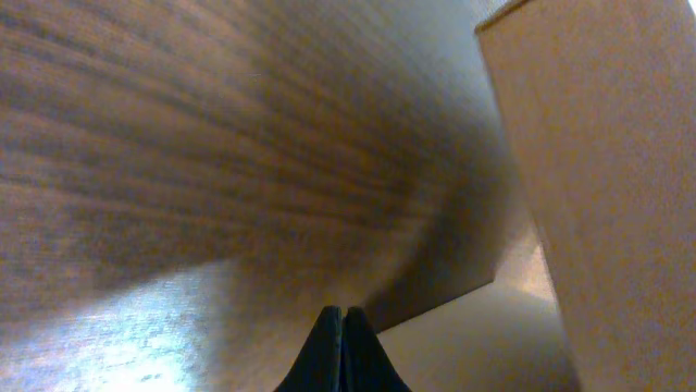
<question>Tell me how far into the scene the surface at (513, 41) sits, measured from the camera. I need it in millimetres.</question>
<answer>93 mm</answer>
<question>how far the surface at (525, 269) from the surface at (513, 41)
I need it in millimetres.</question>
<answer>304 mm</answer>
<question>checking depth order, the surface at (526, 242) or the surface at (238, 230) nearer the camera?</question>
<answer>the surface at (238, 230)</answer>
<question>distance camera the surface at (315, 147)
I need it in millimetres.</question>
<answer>108 mm</answer>
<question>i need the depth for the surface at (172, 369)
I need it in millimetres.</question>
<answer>91 mm</answer>
